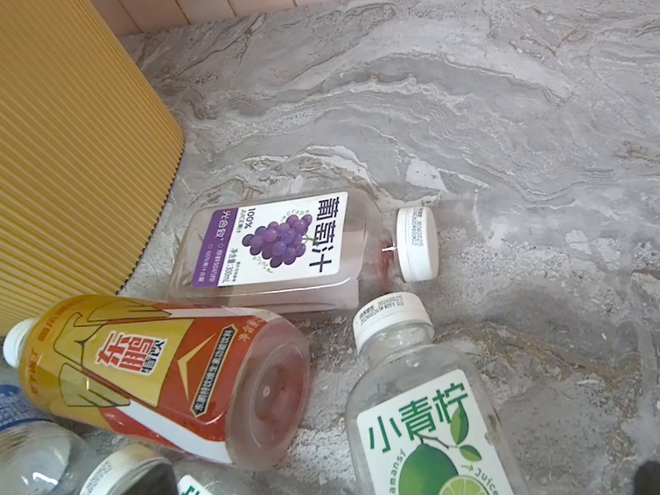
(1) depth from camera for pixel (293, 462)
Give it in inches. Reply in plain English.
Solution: The distance from the camera to pixel (293, 462) is 9.9 inches.
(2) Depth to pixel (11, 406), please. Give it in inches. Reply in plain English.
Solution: From the look of it, pixel (11, 406) is 11.2 inches from the camera.
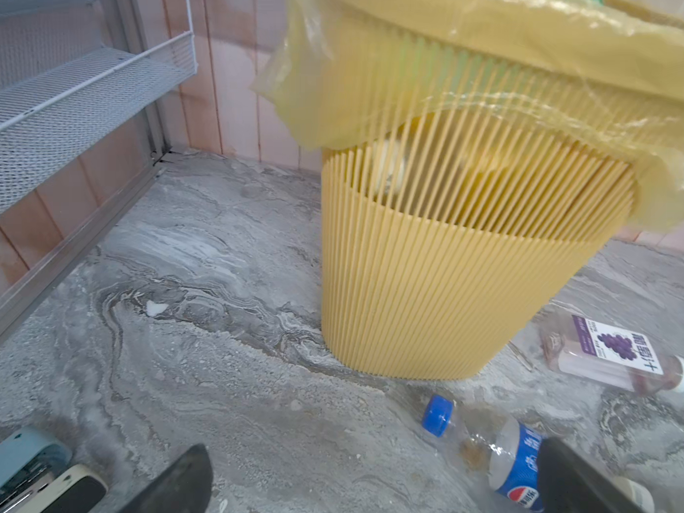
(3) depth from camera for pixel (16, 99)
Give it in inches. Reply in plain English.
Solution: The distance from the camera to pixel (16, 99) is 14.0 inches.
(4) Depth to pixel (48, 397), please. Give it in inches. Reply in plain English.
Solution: From the look of it, pixel (48, 397) is 11.7 inches from the camera.
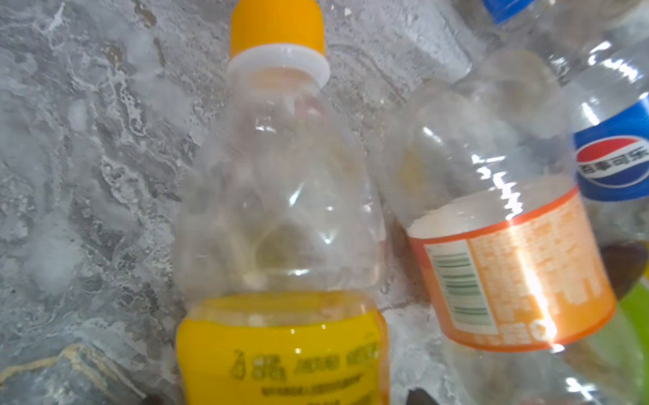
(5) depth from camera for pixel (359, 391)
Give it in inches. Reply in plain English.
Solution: The distance from the camera to pixel (359, 391) is 2.8 inches.
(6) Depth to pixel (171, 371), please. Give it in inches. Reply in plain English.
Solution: From the look of it, pixel (171, 371) is 4.3 inches from the camera.
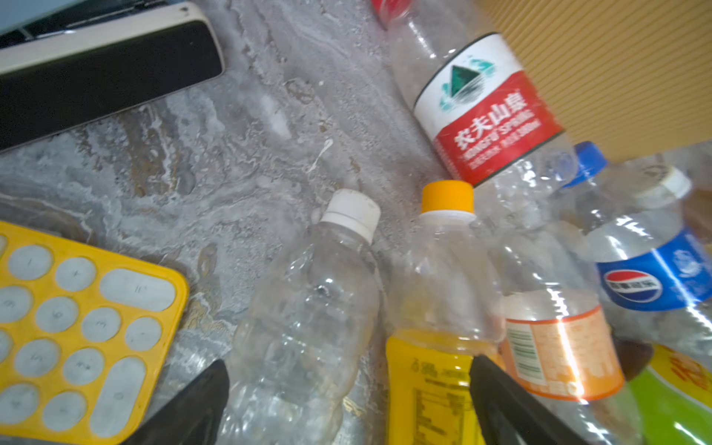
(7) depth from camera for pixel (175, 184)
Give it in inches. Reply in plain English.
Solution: The distance from the camera to pixel (175, 184) is 6.2 inches.
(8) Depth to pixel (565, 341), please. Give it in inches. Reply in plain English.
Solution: From the look of it, pixel (565, 341) is 5.3 inches from the camera.
